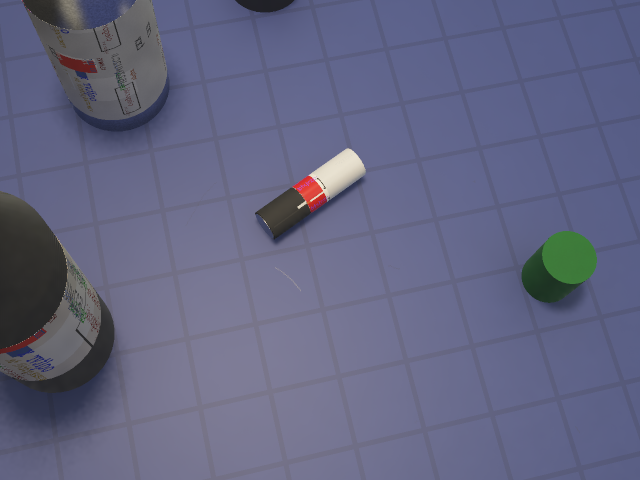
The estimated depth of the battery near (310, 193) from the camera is 480 millimetres.
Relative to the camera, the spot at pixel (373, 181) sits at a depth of 504 millimetres.
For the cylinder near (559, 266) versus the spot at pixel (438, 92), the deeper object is the spot at pixel (438, 92).
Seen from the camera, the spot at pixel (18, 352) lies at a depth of 360 millimetres.
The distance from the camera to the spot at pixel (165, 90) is 505 millimetres.
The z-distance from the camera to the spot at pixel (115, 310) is 472 millimetres.
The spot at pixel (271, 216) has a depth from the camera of 475 millimetres.
